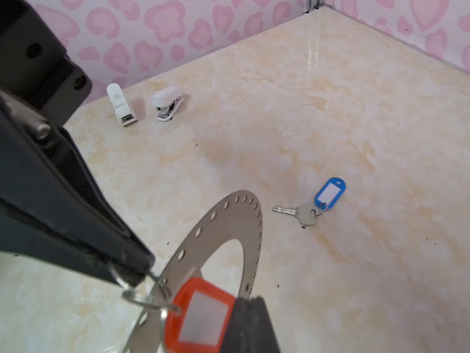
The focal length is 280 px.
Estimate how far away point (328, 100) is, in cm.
43.9
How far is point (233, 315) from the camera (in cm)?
8.3
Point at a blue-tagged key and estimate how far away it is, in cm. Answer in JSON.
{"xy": [306, 215], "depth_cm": 31.5}
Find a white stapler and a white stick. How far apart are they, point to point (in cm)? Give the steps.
White stapler: pixel (167, 105), depth ~ 45.7 cm
White stick: pixel (120, 105), depth ~ 45.3 cm
Gap across the image ~ 7.6 cm
Depth gap = 45.7 - 45.3 = 0.4 cm
Distance = sqrt(gap across the image**2 + depth gap**2) = sqrt(7.6**2 + 0.4**2) = 7.6 cm
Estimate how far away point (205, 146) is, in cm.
41.1
